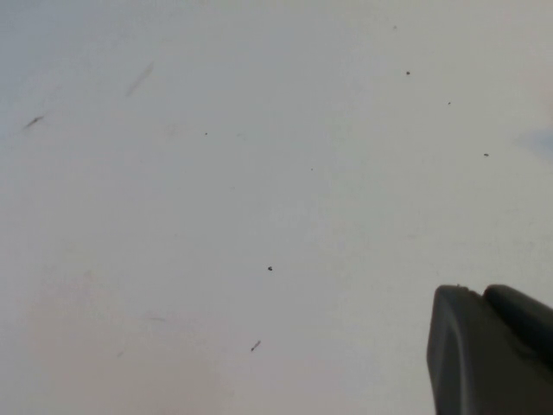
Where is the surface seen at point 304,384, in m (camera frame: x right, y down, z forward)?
(0.014, 0.078, 0.241)

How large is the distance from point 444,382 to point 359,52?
34.3 centimetres

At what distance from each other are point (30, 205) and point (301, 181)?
0.590 feet

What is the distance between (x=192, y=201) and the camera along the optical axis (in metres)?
0.329

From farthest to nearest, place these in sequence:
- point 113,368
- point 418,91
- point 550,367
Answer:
point 418,91
point 113,368
point 550,367

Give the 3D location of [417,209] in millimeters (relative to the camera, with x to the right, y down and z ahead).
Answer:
(82, -3, 298)

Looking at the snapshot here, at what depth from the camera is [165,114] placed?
1.269ft

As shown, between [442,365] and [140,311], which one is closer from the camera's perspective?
[442,365]

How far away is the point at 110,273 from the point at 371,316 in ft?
0.497

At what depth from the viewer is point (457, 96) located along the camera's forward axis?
0.355 metres

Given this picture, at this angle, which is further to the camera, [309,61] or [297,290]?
[309,61]

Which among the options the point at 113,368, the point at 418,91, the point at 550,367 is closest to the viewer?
the point at 550,367

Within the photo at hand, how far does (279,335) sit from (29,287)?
0.153 meters

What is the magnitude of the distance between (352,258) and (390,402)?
8.1 centimetres

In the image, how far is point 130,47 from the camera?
0.453 m

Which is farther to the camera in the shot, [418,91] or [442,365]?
[418,91]

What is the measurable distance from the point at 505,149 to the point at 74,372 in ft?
0.896

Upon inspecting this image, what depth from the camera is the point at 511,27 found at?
40.0 cm

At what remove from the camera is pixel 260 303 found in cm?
27.4

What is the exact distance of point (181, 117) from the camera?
38.3 cm

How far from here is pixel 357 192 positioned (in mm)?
314

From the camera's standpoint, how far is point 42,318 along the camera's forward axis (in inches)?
11.48

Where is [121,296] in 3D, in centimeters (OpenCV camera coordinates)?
(-8.5, 4.6, 29.2)
